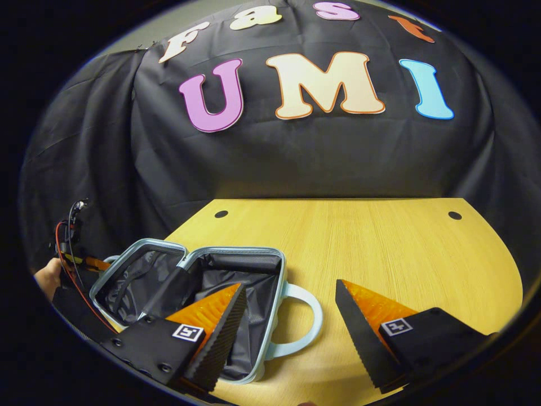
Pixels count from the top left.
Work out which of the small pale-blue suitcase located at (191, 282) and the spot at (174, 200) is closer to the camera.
the small pale-blue suitcase located at (191, 282)
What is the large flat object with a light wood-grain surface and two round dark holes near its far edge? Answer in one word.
Table
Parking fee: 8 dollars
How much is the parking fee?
8 dollars
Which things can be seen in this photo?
An open pale-blue case, a wooden table, colourful letters on a black cloth, black-and-orange gripper fingers, some wires and part of a hand are in view.
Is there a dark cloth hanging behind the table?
Yes, a black cloth hangs behind the table.
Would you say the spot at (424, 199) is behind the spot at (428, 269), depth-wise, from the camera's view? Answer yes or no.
yes
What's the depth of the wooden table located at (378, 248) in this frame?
about 37.9 centimetres
